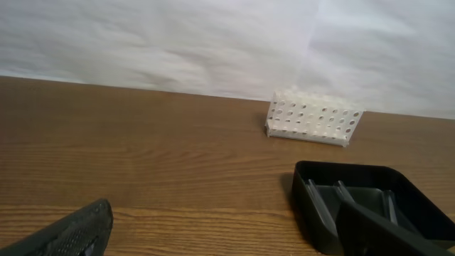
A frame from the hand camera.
Question: The gripper must shift which way to line up with the white rack located at (308, 116), left or right?
Answer: Right

Question: How far is the white rack located at (308, 116) beyond where the jaws currently end, along the gripper axis?
Answer: Roughly 375 mm

